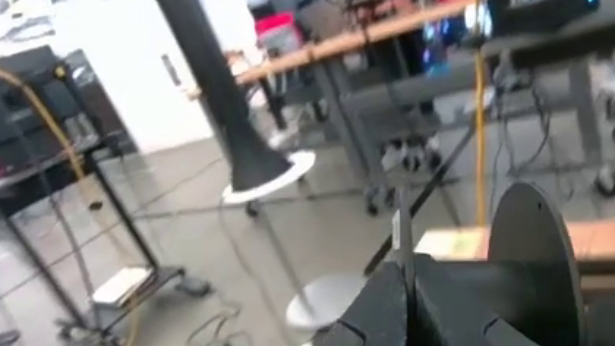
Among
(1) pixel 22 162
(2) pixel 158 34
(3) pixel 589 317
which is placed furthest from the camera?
(2) pixel 158 34

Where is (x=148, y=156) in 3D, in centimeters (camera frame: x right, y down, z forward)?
(-185.1, -18.8, 587.1)

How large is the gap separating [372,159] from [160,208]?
7.821 ft

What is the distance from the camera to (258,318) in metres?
2.167

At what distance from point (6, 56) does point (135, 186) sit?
2.988 m

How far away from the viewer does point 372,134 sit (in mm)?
2620

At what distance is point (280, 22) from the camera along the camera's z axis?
2947 mm

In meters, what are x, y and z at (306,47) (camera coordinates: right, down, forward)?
(0.005, -0.671, 2.614)

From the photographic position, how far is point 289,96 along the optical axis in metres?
3.526

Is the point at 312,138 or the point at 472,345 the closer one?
the point at 472,345

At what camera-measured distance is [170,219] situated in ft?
13.758

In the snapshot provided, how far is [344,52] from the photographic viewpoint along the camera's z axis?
2480mm

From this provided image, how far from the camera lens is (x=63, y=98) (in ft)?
7.783

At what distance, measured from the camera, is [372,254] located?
228.0cm

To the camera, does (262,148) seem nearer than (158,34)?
Yes

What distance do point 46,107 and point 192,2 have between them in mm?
1051

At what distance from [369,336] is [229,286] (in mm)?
2623

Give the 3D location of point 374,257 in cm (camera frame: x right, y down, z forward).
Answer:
(32.6, 40.9, 226.4)

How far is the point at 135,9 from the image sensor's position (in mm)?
5482

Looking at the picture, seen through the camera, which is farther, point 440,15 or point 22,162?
point 22,162

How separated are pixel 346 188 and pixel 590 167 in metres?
1.567

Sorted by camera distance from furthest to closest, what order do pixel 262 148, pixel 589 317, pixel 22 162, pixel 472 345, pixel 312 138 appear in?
pixel 312 138, pixel 22 162, pixel 262 148, pixel 589 317, pixel 472 345

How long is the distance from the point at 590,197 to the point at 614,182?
0.443 ft
